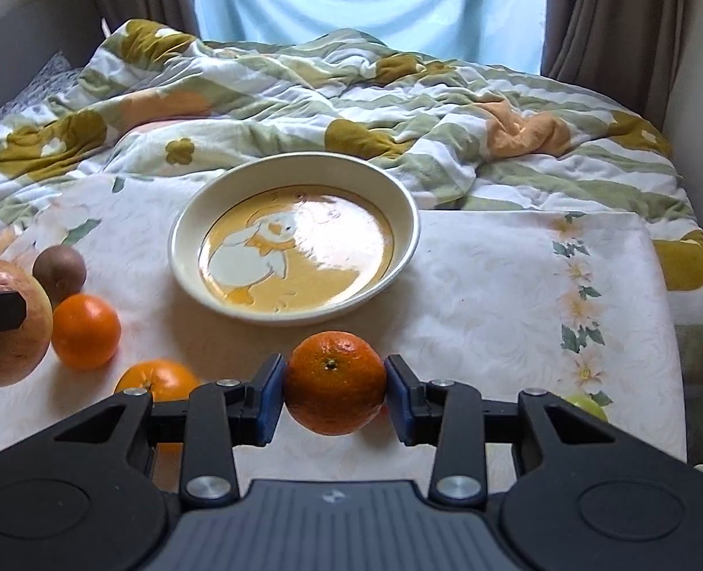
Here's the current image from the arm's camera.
> Looking at this photo, what's the depth of the point at column 266, row 295?
31.0 cm
> Which is further into the scene, the point at column 97, row 377 or the point at column 621, row 79?
the point at column 621, row 79
> What is the depth separation between the point at column 364, row 306 and the point at column 139, row 186, the farther of the two?
11.9 cm
